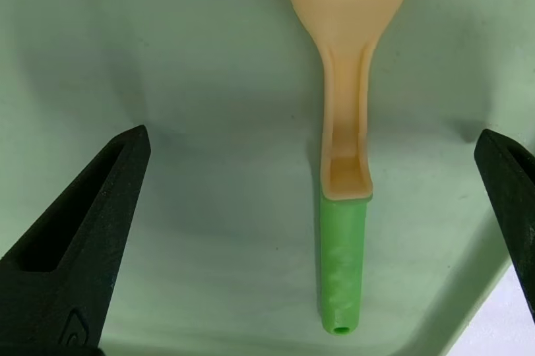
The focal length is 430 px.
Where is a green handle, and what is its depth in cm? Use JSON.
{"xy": [342, 213], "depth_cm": 13.0}
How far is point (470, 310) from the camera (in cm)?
15.8
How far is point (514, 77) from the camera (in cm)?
11.9
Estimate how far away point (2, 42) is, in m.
0.113
